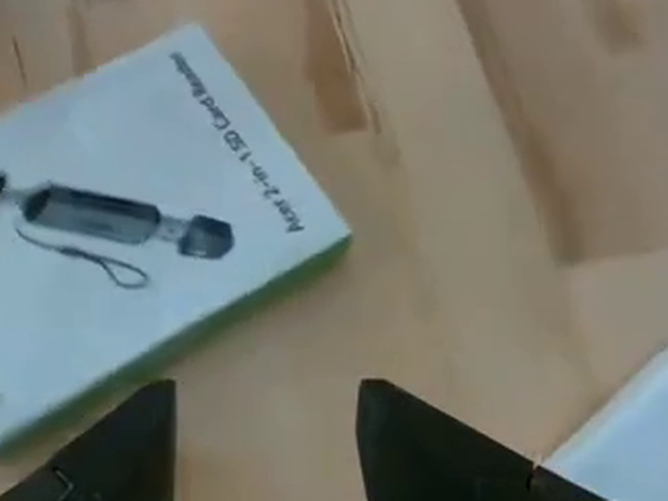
- distant one of pixel (454,461), pixel (403,162): Pixel (403,162)
- closer: pixel (111,164) or pixel (607,178): Pixel (111,164)
- depth of pixel (282,174): 188 millimetres
- farther object (pixel (227,326) | pixel (515,11)): Pixel (515,11)
